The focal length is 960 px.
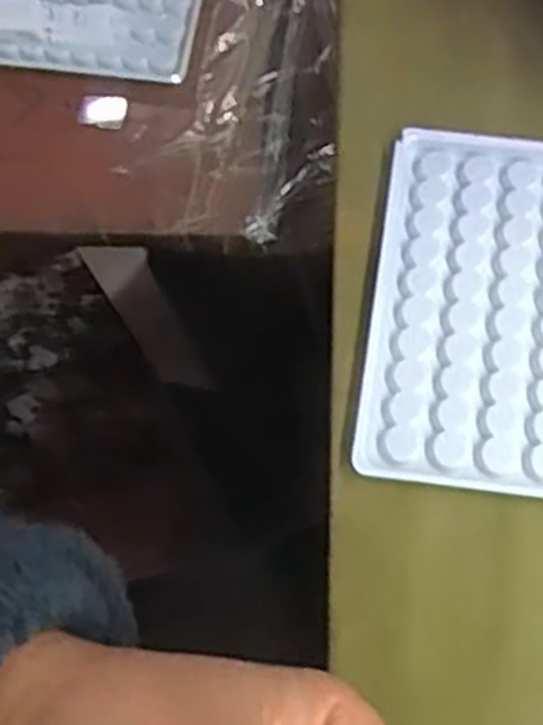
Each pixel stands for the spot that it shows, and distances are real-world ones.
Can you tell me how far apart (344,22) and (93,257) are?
0.261 metres

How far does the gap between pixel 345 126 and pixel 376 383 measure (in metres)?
0.103

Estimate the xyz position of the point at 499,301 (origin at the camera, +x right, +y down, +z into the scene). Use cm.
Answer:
(7.9, -2.1, 32.4)

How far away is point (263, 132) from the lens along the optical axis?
404 mm

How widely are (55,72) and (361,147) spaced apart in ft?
0.502

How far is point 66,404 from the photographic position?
103.9 centimetres

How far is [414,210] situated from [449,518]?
0.110 metres

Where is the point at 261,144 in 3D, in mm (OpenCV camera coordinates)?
(-4, -92, 403)

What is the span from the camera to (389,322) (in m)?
0.326

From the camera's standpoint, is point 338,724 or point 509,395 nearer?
point 338,724

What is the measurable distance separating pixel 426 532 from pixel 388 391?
1.89 inches

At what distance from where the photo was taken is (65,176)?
41.0cm

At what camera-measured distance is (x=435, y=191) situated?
1.111 ft

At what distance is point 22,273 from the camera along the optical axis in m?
1.065

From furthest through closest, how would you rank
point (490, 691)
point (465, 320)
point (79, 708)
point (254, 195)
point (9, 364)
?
point (9, 364), point (254, 195), point (465, 320), point (490, 691), point (79, 708)

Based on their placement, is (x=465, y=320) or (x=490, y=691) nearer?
(x=490, y=691)

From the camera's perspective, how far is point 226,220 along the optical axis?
396 mm

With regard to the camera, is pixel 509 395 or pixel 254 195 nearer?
pixel 509 395

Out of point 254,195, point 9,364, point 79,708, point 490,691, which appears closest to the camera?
point 79,708

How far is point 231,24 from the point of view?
0.418 meters

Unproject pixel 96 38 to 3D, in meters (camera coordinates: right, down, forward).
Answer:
(-0.075, -0.139, 0.416)

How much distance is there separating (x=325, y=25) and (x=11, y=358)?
736 mm

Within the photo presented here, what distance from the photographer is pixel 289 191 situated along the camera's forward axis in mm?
394
